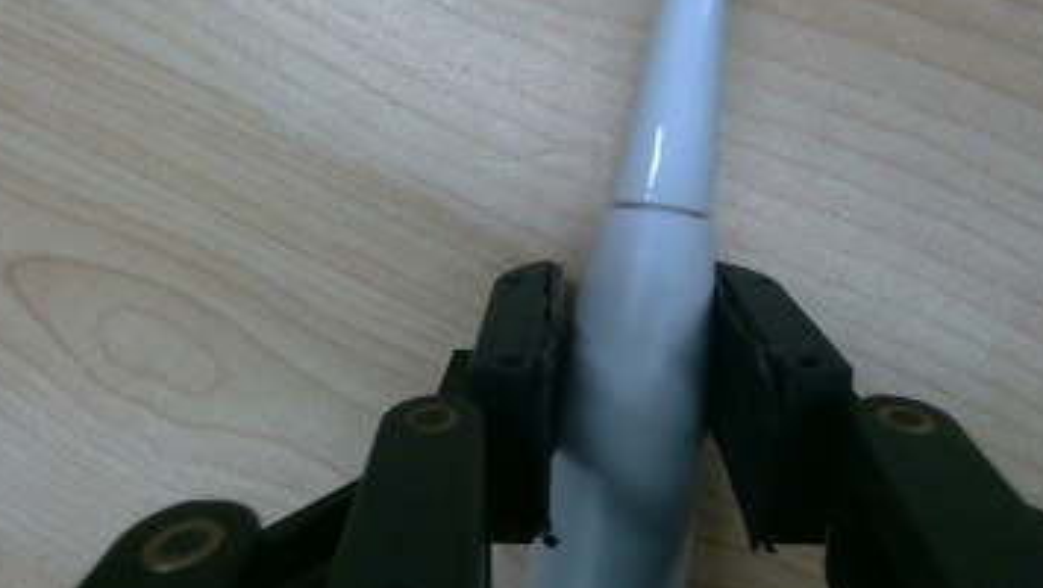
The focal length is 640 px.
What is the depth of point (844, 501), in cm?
6.9
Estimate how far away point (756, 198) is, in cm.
11.1
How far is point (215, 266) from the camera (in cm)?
11.5
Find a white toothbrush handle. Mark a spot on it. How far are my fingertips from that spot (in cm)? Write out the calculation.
Where the fingertips would meet: at (628, 310), depth ~ 11.2 cm
White toothbrush handle: at (641, 348), depth ~ 8.4 cm
Forward = object depth - fingertip depth = 8.4 - 11.2 = -2.8 cm
Right of the fingertips ~ 0.0 cm
Down from the fingertips ~ 0.3 cm
Straight-line distance = sqrt(forward**2 + right**2 + down**2) = sqrt((-2.8)**2 + 0.0**2 + 0.3**2) = 2.8 cm
